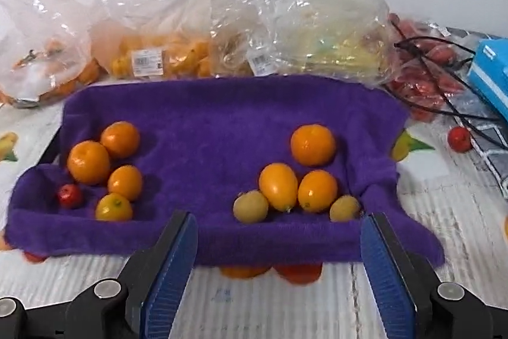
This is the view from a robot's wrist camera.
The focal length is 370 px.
Question: If the image were mistakenly rotated a full 360 degrees, which side of centre would the round orange seen at x=88, y=160 land on, left or right?
Answer: left

Question: A tight bounding box around the round orange seen at x=88, y=160 must grow to also include the yellow-green fruit seen at x=250, y=208. Which side edge has to be pushed outward, the right or left one?
Answer: right

